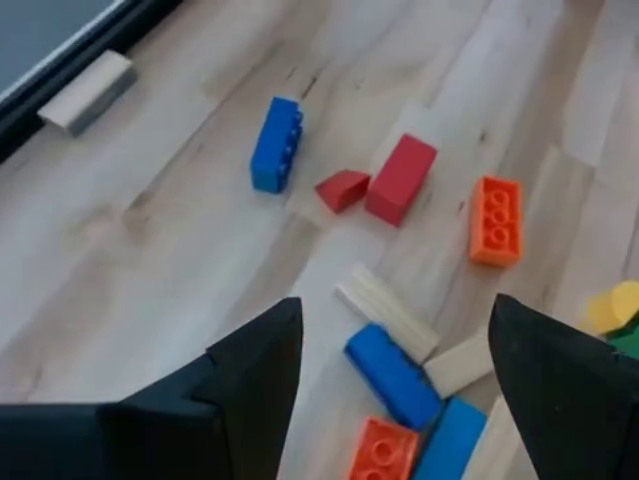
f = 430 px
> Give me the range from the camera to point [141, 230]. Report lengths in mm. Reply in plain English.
Roughly 314 mm from the viewpoint.
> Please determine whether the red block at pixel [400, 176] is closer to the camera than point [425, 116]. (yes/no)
Yes.
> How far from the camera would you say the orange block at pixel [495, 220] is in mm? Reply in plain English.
It's about 320 mm away.
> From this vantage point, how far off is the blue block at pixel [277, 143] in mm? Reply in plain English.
Roughly 312 mm from the viewpoint.
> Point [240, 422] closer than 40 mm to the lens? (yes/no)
No.
